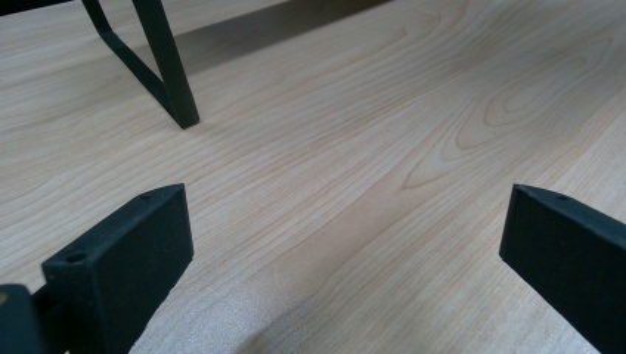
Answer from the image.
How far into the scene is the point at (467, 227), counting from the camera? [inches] 6.7 inches
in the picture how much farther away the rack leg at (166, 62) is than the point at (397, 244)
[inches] 1.3 inches
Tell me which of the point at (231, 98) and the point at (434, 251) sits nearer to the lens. The point at (434, 251)
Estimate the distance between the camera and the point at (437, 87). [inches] 10.6 inches
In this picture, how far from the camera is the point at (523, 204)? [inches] 3.2 inches
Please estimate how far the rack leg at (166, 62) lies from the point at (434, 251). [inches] 7.6 inches
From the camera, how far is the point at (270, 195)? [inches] 7.6 inches
